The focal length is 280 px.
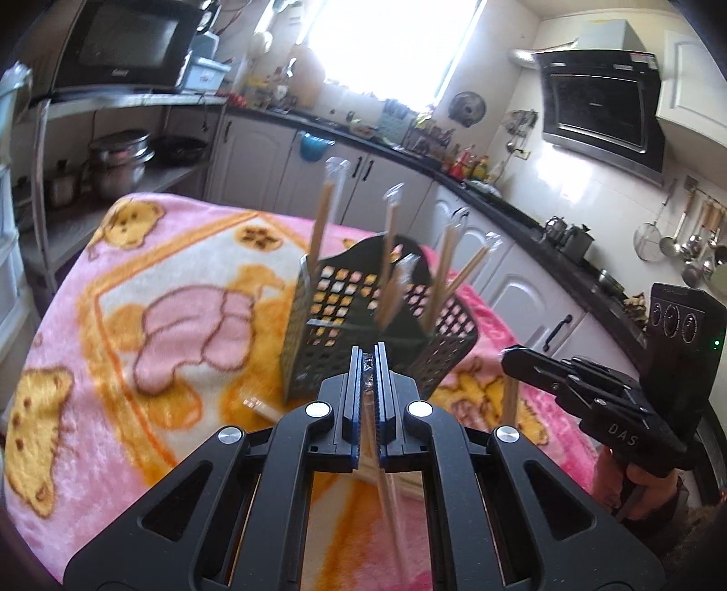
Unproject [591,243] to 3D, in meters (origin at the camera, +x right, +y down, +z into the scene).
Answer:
(1.105, -0.222, 1.004)

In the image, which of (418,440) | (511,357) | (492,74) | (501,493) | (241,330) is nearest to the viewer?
(501,493)

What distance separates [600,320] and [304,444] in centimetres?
73.2

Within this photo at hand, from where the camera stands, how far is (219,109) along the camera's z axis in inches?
43.15

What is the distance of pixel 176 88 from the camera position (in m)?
0.624

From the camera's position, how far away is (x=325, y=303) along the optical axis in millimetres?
280

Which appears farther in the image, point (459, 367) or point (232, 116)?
point (232, 116)

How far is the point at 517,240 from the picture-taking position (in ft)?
2.743

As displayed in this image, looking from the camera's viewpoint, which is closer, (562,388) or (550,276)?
(562,388)

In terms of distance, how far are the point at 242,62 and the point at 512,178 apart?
6.364ft

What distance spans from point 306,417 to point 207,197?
1688 millimetres

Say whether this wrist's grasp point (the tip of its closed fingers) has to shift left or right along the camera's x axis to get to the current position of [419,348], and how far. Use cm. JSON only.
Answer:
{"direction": "right", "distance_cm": 5.2}

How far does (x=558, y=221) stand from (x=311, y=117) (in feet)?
5.421

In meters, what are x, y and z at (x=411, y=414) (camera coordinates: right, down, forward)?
(0.014, 0.036, 0.075)

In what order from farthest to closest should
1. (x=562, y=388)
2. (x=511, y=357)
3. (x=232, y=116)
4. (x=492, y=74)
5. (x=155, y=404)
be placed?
(x=492, y=74)
(x=232, y=116)
(x=155, y=404)
(x=511, y=357)
(x=562, y=388)

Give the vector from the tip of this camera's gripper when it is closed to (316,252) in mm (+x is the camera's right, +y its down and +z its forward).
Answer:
(-40, -68, 114)

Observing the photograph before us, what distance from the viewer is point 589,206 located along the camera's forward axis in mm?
1029

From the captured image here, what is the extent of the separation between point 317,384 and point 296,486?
20.7 cm

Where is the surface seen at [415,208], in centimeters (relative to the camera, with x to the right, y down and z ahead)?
(31.4, -48.7, 161.9)

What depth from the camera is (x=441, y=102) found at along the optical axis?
1707mm

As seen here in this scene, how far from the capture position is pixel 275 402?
0.806 ft

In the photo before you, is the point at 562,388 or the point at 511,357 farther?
the point at 511,357

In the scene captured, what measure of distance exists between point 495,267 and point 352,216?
0.934 metres

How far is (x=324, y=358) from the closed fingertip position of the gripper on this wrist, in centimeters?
10.6

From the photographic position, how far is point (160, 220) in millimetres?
404

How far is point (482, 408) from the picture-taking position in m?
0.339

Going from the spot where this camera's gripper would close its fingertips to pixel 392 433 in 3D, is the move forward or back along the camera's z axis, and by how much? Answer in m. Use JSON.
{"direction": "back", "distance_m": 0.059}
